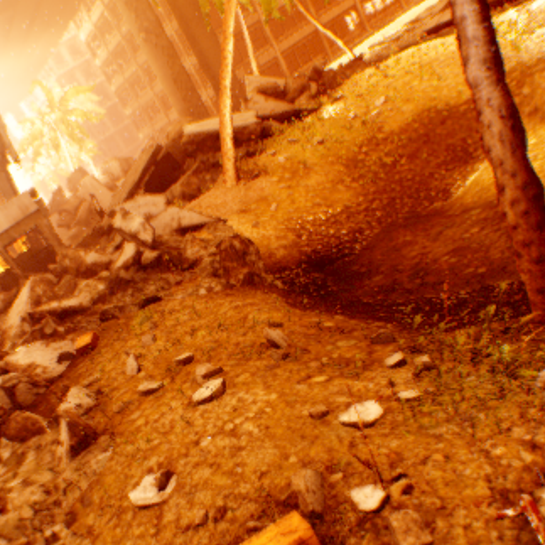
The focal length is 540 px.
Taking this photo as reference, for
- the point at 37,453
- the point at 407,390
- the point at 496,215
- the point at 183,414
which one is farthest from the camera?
the point at 496,215

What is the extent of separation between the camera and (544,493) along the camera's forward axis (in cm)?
381

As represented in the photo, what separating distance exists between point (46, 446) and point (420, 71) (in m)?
18.1

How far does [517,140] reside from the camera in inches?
254

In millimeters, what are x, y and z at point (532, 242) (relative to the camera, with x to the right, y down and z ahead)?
(2866, -268, 6458)

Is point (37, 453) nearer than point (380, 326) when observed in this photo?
Yes

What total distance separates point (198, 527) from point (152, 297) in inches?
294

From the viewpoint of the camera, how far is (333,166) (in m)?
18.2

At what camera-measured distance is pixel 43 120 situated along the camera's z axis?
47267 millimetres

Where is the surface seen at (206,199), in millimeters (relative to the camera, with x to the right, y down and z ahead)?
(-2172, -2175, 17812)

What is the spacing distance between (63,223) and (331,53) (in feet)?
112

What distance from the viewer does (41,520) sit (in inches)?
228

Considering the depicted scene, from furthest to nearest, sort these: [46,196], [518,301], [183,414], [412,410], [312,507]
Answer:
[46,196] > [518,301] > [183,414] > [412,410] > [312,507]

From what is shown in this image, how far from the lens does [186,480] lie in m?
5.70

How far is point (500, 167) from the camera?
256 inches

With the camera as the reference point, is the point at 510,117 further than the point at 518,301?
No

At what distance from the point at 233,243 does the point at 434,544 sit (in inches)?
392

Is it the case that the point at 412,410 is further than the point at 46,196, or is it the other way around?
the point at 46,196

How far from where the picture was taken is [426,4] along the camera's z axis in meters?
49.3

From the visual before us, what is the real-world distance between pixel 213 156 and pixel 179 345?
12.1 m

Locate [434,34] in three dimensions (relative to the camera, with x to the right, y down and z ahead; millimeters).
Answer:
(8086, -11745, 31158)

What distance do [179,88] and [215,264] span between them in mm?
23539

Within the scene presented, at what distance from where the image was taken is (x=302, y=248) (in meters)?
14.8
